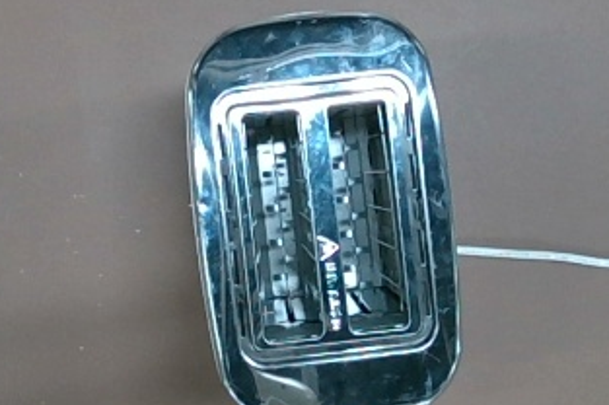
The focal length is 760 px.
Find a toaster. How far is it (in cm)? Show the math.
Pixel: (316, 137)
Endpoints: (196, 242), (449, 215)
Size in the image = √((449 − 196)² + (242 − 215)²) = 254 px
Actual size ≈ 15.4 cm
Depth = focal length × actual size / size in the image = 760 × 15.4 / 254 = 46.1 cm
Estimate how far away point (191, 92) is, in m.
0.456
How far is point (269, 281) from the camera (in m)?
0.548
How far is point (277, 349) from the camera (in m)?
0.455
